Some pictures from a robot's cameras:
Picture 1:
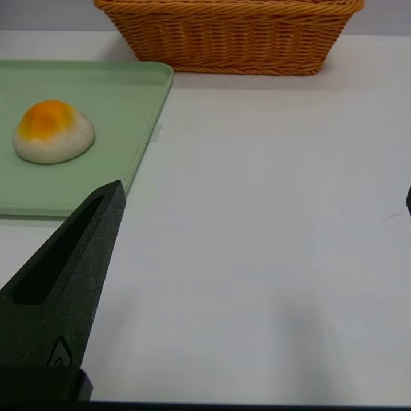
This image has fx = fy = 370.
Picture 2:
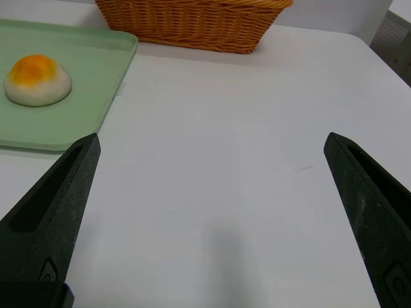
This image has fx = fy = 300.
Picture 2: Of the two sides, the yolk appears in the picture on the left.
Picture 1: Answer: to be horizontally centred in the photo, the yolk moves right.
